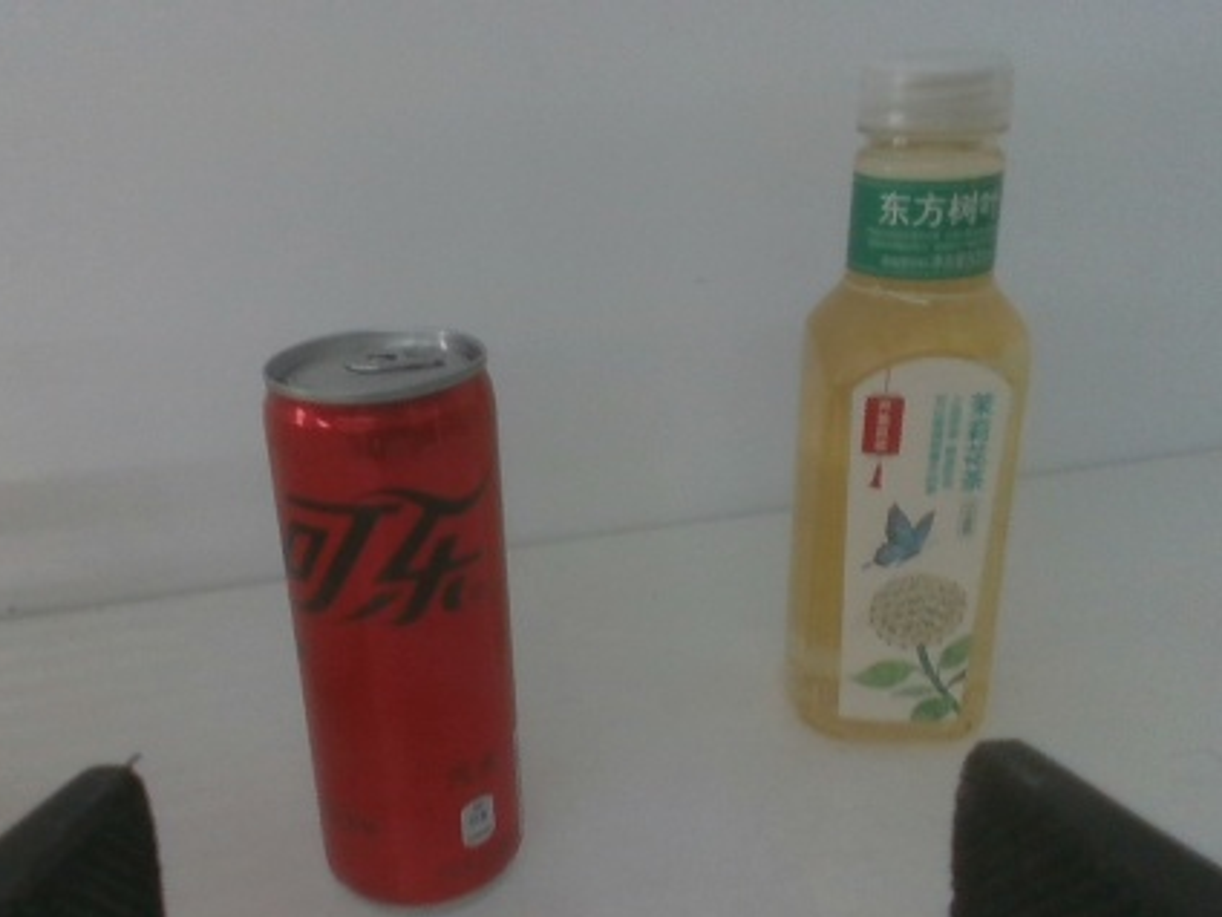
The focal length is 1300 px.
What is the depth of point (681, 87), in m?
0.493
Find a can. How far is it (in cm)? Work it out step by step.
Position in the image: (393, 609)
Opposite edges: (295, 624), (508, 610)
Span in pixels = √((508 - 295)² + (624 - 610)²) = 213 px
Physical span ≈ 5.3 cm
Depth = focal length × physical span / span in pixels = 1300 × 5.3 / 213 = 32.3 cm
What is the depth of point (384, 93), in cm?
46.8
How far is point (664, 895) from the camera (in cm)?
35.7
